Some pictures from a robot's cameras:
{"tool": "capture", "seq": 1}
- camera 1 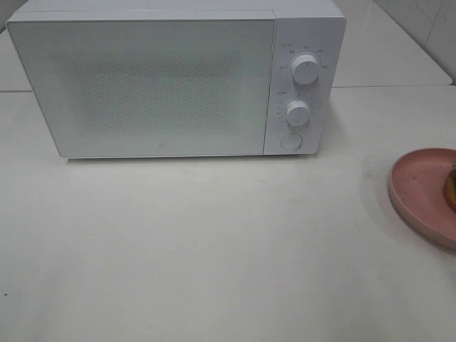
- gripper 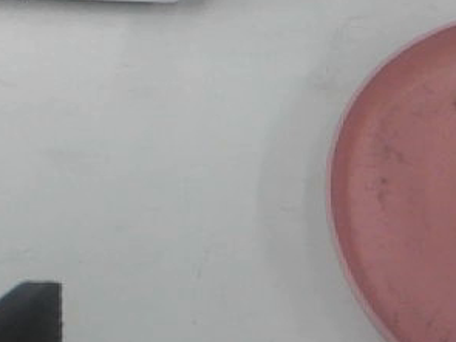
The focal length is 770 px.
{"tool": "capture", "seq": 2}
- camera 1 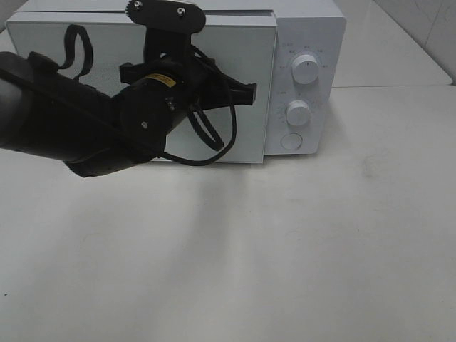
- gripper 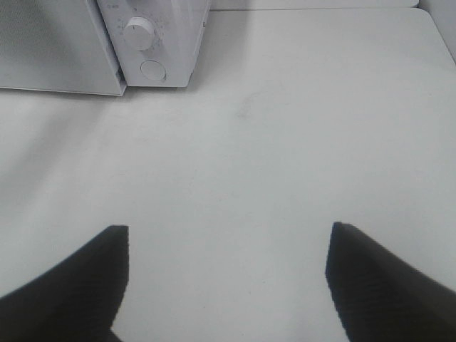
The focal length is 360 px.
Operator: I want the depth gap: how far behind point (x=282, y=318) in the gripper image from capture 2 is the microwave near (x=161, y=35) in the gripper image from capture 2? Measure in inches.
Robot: My estimate is 5.3 inches.
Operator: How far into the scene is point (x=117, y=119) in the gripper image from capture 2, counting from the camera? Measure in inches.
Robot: Looks like 20.4 inches.
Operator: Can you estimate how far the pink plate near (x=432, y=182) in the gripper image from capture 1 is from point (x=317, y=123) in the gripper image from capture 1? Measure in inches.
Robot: Just about 2.7 inches.
